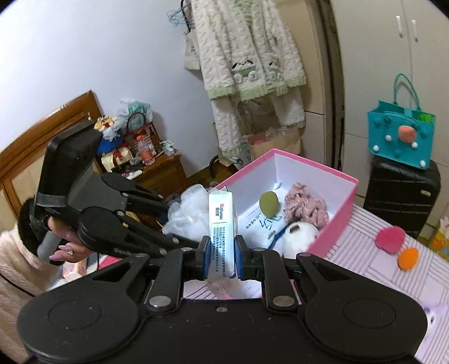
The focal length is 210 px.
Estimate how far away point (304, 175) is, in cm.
39.6
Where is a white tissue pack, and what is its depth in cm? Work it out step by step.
Location: (222, 224)
Opposite edges: (209, 236), (235, 236)
Apparent size = 235 - 209 = 26 px
Physical size ≈ 1.8 cm
Depth = focal length * physical size / apparent size = 210 * 1.8 / 26 = 14.5 cm
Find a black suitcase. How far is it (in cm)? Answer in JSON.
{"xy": [401, 193], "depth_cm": 61.5}
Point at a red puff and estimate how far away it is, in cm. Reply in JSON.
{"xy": [391, 238], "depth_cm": 26.7}
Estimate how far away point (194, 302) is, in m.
0.063
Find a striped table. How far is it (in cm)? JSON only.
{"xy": [365, 269], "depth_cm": 27.6}
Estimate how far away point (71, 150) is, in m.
0.133
